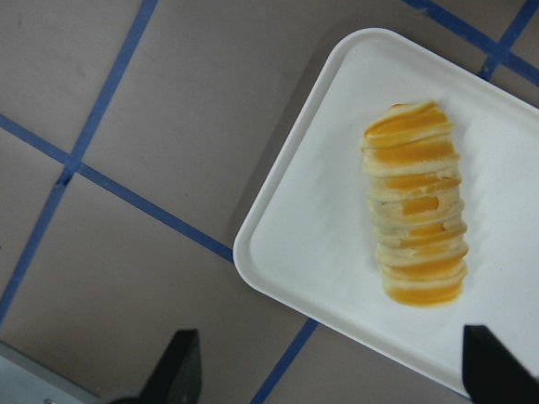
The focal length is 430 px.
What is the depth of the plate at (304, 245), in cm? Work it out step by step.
Real size ≈ 22.5 cm
Edges: (380, 352), (512, 97)
Size in the image = √((512 - 380)² + (352 - 97)²) = 287 px
Depth = focal length · real size / size in the image = 430 · 22.5 / 287 = 33.7 cm
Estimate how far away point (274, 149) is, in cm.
33.5
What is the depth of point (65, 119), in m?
0.34
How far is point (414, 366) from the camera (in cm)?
35.9
